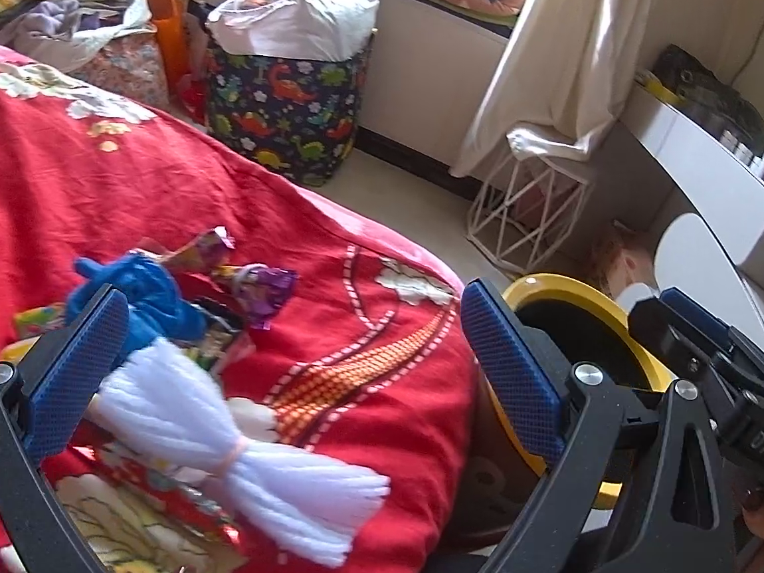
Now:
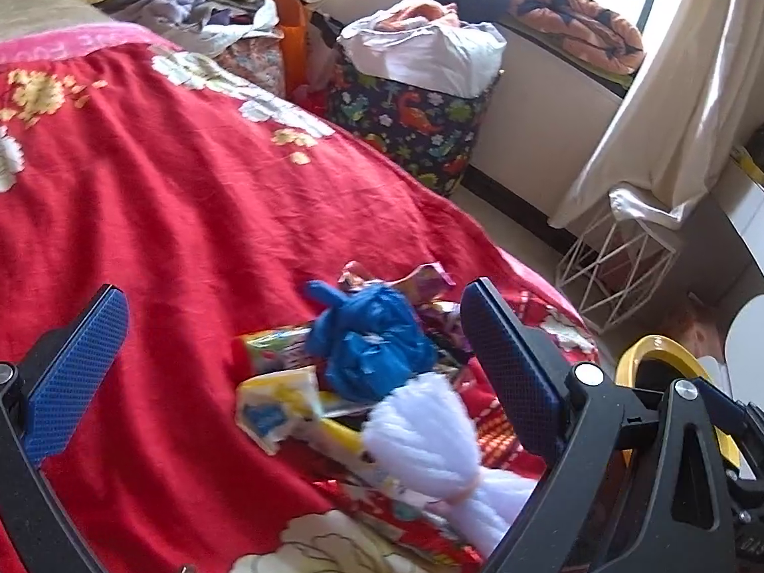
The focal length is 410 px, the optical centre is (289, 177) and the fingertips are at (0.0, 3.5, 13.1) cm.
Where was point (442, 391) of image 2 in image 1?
[171, 356]
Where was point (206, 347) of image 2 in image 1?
out of view
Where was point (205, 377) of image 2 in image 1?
out of view
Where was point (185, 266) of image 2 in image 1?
out of view
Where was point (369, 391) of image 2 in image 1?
[117, 359]
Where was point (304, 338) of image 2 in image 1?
[64, 312]
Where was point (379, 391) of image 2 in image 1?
[124, 358]
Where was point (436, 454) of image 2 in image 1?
[170, 422]
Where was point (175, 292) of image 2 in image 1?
out of view
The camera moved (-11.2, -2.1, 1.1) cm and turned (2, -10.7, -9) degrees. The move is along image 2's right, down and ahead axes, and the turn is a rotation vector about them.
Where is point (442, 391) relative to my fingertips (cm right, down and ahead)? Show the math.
In image 1: (171, 356)
Lens distortion: too large to triangulate
Estimated depth ≈ 17.2 cm
Right of the camera ≈ 7.6 cm
Down from the camera ≈ 10.6 cm
From the fingertips = (right, down, depth) − fingertips = (7.6, 10.6, 17.2) − (0.0, 3.5, 13.1) = (7.6, 7.1, 4.1) cm
Between the fingers? no
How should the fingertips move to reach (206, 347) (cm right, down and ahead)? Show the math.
In image 1: out of view, so can't triangulate
Estimated depth ≈ 20.1 cm
Right of the camera ≈ -4.4 cm
Down from the camera ≈ 9.1 cm
From the fingertips = (right, down, depth) − fingertips = (-4.4, 9.1, 20.1) − (0.0, 3.5, 13.1) = (-4.4, 5.6, 7.0) cm
Between the fingers? no
